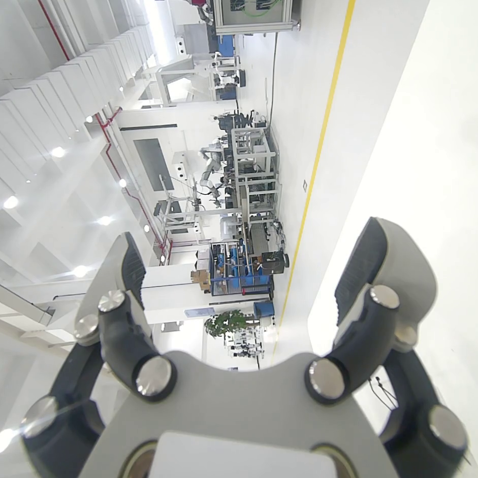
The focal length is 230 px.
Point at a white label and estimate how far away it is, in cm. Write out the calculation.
Location: (193, 468)
Opposite edges: (152, 467), (334, 467)
Size in the image = 334 - 152 = 182 px
Physical size ~ 3.6 cm
Depth = focal length * physical size / size in the image = 230 * 3.6 / 182 = 4.5 cm
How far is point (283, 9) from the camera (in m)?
2.37
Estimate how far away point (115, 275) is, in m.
0.09
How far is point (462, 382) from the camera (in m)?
0.24
